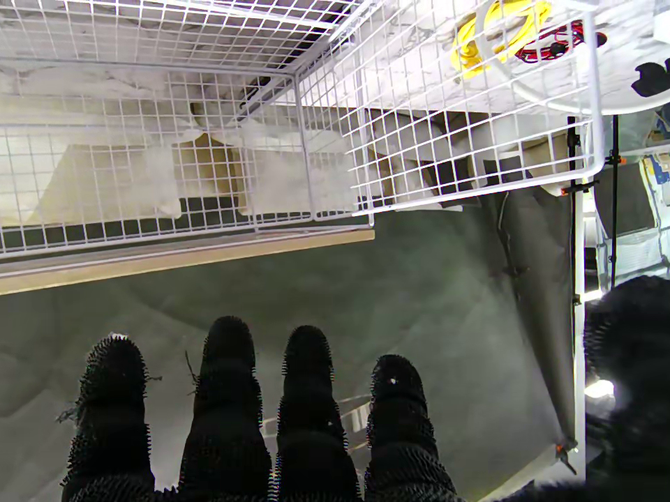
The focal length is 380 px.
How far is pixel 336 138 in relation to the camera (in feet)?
3.090

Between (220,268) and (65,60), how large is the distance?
487mm

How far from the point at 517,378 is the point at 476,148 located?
2.523 feet

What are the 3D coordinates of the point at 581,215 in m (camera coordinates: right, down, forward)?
(0.901, -0.132, 1.492)

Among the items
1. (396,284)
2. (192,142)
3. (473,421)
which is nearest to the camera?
(192,142)

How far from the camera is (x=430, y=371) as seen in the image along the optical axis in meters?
1.052

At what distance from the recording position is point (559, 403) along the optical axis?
141.6 cm

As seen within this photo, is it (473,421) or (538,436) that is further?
(538,436)

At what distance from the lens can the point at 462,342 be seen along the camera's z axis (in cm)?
113.9

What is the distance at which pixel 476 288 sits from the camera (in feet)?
3.933

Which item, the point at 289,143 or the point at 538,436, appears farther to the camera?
the point at 538,436

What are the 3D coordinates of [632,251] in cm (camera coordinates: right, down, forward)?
(168.1, 0.3, 231.2)

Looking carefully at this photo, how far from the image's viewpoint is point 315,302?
864 millimetres

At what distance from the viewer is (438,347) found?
107.7cm

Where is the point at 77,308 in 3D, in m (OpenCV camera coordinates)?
(-0.463, 0.103, 0.642)

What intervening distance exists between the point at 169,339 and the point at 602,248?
2.342 m

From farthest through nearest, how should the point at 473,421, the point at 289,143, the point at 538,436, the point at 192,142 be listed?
the point at 538,436 → the point at 473,421 → the point at 289,143 → the point at 192,142

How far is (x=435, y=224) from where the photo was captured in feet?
3.667

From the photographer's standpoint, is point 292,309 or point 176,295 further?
point 292,309

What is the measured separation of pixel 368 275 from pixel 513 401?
0.706m

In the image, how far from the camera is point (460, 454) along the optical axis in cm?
109.3

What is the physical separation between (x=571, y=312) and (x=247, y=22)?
1.537m

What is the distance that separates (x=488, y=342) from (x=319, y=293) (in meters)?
0.631
